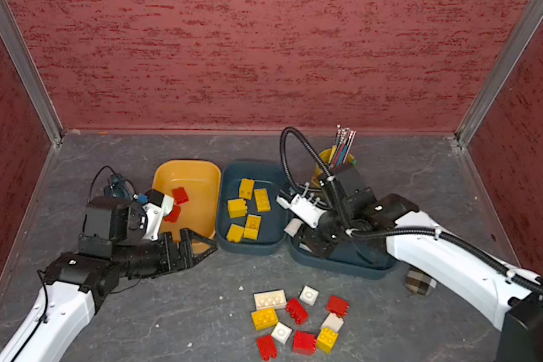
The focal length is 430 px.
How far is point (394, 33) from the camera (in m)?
1.034
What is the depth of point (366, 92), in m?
1.168
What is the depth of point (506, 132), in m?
1.105
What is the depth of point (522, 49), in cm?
104.0
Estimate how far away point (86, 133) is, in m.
1.258
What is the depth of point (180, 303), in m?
0.916
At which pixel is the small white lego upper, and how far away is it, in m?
(308, 294), 0.925 m
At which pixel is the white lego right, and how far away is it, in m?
(333, 321), 0.882 m
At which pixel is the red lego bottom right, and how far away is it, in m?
(305, 345), 0.849 m
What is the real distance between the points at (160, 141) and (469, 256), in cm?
89.4
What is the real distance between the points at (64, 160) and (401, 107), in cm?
95.9
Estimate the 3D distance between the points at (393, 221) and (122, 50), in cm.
79.2
